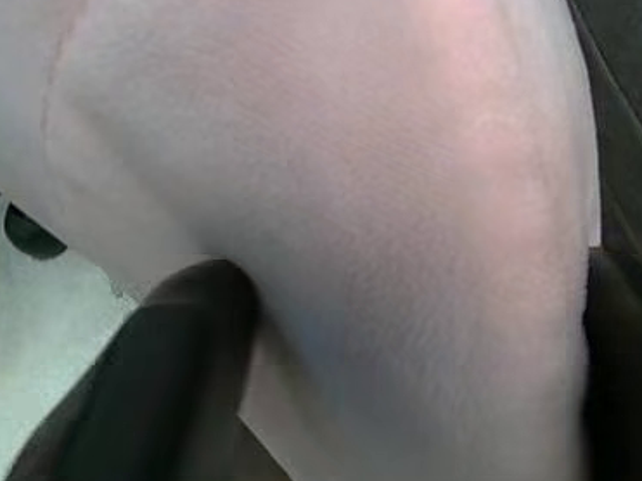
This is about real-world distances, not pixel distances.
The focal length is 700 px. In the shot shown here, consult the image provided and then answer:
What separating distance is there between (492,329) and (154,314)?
0.110 ft

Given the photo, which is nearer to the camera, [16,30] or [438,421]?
[438,421]

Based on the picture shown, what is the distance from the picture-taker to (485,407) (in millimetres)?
71

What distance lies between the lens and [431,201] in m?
0.067

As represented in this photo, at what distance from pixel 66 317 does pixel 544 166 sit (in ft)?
2.268

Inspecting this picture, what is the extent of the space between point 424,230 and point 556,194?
14 millimetres

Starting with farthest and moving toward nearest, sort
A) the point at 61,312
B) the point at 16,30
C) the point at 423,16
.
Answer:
the point at 61,312 > the point at 16,30 > the point at 423,16

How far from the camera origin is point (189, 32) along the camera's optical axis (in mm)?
75

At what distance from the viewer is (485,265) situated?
6.7 cm

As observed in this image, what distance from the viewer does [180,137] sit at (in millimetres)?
81

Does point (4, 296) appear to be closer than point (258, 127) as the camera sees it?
No

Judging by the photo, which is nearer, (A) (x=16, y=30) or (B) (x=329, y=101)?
(B) (x=329, y=101)

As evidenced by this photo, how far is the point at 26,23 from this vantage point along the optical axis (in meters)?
0.092

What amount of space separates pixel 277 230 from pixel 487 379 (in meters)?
0.027

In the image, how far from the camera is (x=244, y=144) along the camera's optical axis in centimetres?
7.6

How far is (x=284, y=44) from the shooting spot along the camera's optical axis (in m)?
0.070

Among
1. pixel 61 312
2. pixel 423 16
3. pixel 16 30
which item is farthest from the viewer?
pixel 61 312

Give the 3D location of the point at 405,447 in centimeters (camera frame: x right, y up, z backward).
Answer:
(1.0, -2.4, -8.1)

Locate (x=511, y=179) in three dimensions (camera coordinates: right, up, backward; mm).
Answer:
(18, 6, -66)

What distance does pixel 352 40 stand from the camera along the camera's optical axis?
0.067 meters

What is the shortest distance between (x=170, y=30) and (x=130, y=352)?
35 millimetres

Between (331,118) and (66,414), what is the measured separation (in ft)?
0.123

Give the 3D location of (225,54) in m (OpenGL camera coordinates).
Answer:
(-0.010, 0.020, -0.074)
